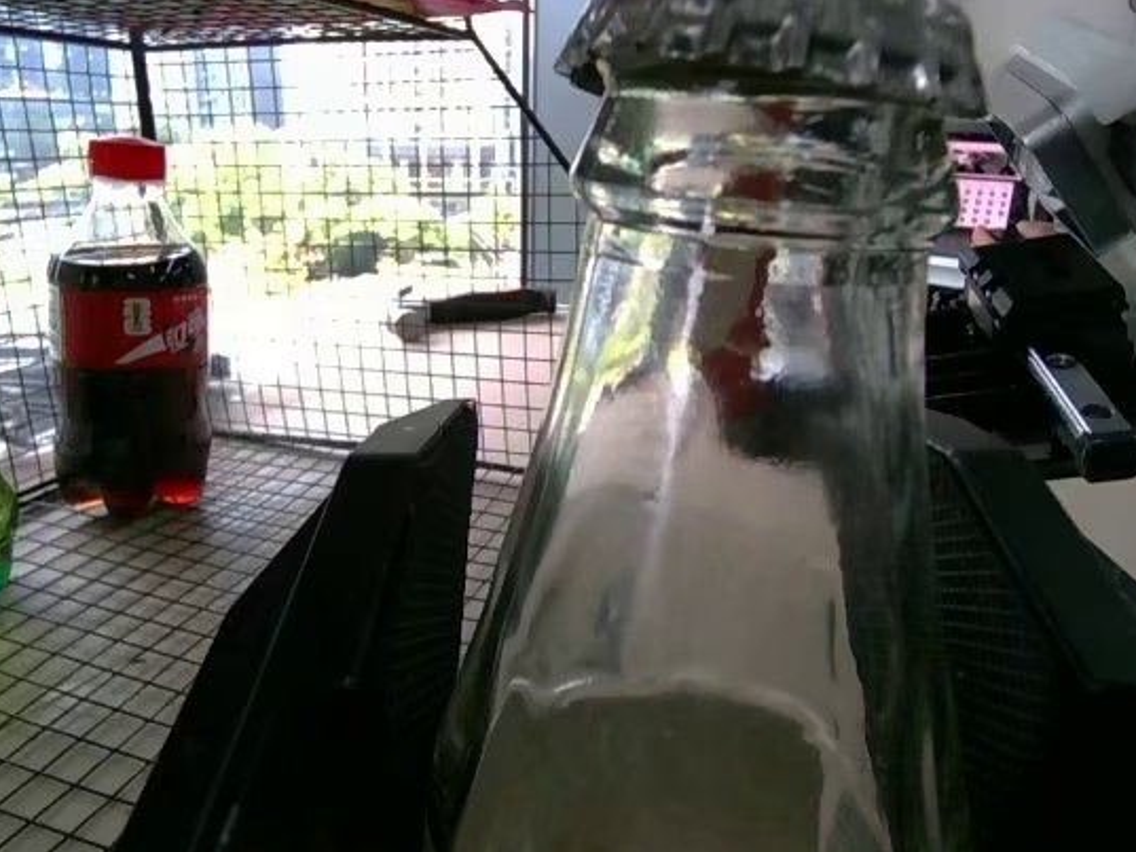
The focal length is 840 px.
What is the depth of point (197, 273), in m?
0.362
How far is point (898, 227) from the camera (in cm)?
7.0
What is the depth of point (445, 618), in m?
0.074
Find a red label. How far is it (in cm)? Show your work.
Location: (113, 330)
Endpoints: (131, 293), (132, 369)
Span in the image = sqrt((132 - 131)^2 + (369 - 293)^2) = 76 px
True span: about 3.1 cm
Depth = focal length * true span / span in the image = 840 * 3.1 / 76 = 34.3 cm
